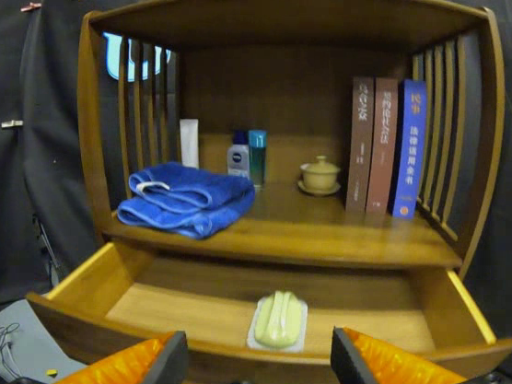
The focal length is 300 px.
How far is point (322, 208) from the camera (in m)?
0.542
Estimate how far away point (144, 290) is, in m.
0.462
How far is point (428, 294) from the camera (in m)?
0.389
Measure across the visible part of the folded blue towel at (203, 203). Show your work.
Real size ≈ 19.6 cm
Edges: (129, 188), (245, 213)
Size in pixels = √((245 - 129)² + (213 - 188)²) = 119 px
